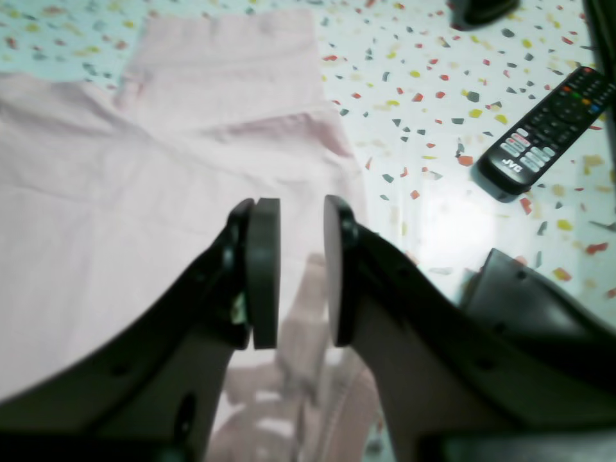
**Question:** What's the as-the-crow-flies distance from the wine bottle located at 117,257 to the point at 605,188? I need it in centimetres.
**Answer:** I'd need a view that shows the wine bottle, and this one doesn't.

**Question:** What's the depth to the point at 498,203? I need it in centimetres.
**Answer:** Looks like 29.8 cm.

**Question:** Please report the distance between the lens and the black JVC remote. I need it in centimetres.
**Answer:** It's about 30.4 cm away.

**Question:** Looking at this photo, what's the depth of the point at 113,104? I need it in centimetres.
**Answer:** Looks like 31.3 cm.

